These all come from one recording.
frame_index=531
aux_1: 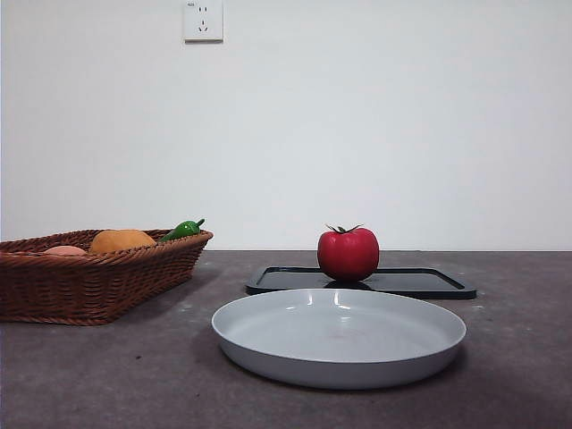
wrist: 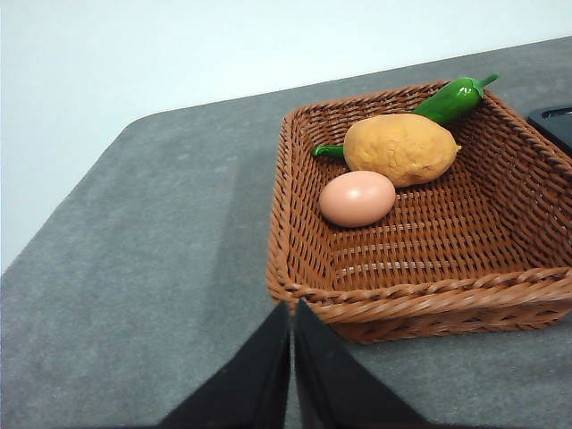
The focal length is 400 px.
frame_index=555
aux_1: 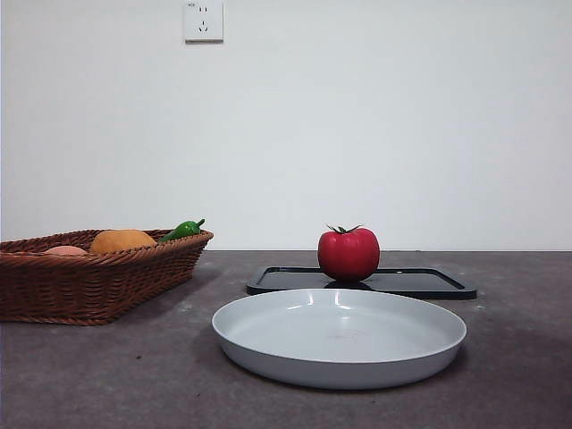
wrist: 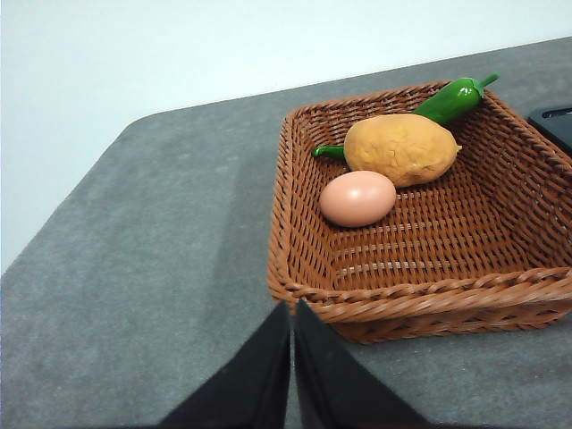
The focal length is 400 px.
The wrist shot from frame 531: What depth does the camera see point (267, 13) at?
63.6 centimeters
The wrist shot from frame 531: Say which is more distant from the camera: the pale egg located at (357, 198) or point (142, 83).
point (142, 83)
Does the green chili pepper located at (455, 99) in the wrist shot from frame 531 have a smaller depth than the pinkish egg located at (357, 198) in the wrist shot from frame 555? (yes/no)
no
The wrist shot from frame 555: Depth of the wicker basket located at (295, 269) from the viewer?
23.2 centimeters
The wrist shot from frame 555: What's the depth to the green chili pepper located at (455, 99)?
36.1 centimeters
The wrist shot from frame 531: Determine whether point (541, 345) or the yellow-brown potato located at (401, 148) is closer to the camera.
point (541, 345)
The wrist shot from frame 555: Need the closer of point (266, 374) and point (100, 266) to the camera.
point (266, 374)
